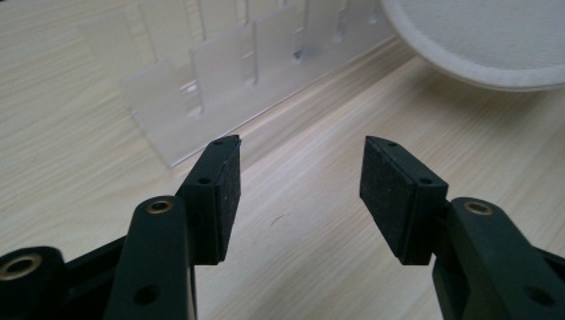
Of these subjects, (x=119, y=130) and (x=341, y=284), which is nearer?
(x=341, y=284)

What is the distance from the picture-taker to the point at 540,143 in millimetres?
185

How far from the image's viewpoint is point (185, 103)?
15.8cm

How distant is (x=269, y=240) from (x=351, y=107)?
0.375ft

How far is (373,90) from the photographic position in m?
0.221

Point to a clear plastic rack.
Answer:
(220, 74)

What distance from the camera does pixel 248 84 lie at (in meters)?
0.180

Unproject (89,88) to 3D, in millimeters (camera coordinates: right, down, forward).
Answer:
(-159, -59, 236)

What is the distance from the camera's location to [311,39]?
0.191m

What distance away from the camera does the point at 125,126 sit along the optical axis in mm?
209

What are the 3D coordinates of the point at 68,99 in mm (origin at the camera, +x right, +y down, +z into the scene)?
(-171, -49, 229)

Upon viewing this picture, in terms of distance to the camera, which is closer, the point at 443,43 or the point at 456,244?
the point at 456,244

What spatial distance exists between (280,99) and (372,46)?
101mm

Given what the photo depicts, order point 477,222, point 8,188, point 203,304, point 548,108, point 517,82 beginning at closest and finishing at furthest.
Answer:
point 477,222 < point 203,304 < point 517,82 < point 8,188 < point 548,108

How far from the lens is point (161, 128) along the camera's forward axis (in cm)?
15.7

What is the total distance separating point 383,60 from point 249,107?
0.412 feet

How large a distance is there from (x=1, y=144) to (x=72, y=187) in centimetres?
7.6

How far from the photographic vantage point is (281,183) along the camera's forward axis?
0.176 m
